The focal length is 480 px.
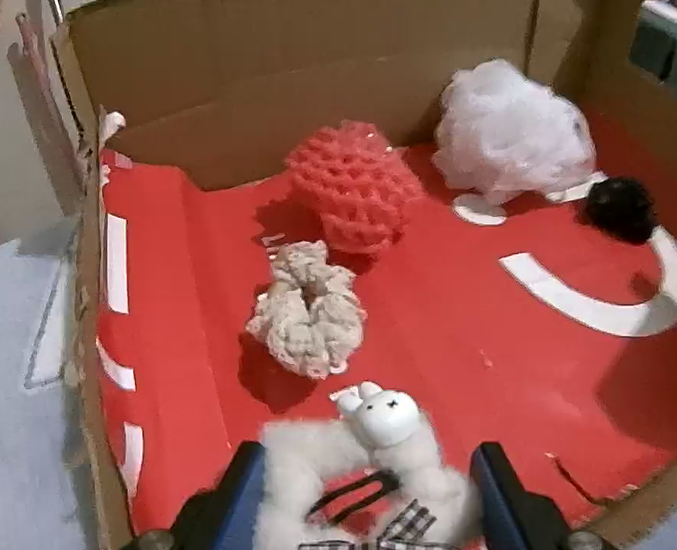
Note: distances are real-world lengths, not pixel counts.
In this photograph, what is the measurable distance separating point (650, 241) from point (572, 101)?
0.468ft

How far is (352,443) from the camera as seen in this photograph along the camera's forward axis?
110mm

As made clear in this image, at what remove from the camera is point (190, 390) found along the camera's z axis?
168 millimetres

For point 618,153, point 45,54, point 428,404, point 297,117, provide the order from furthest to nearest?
point 45,54, point 618,153, point 297,117, point 428,404

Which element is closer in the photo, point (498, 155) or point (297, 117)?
point (498, 155)

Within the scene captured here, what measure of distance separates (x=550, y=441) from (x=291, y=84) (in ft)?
0.752

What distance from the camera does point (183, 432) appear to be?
155 millimetres

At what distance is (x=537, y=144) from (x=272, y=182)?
0.161 metres

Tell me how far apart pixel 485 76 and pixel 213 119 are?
15.8 centimetres

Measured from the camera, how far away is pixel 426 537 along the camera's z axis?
90mm

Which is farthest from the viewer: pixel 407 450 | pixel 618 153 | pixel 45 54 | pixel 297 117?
pixel 45 54

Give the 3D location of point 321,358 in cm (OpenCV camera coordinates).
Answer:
(-0.6, 2.9, 16.3)

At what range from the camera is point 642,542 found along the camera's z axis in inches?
5.38

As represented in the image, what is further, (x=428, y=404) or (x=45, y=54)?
(x=45, y=54)

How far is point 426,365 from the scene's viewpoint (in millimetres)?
196

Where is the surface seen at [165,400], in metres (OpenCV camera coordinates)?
(-0.064, 0.044, 0.161)

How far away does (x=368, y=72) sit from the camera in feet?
0.888

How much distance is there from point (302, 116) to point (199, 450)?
202mm

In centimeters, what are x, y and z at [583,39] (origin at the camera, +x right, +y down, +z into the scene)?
(18.0, -18.5, 29.4)

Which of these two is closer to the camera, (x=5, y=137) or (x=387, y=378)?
(x=387, y=378)

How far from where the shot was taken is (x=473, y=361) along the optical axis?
0.196m

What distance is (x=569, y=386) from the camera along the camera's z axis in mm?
185

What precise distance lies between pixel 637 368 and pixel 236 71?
25.7 cm
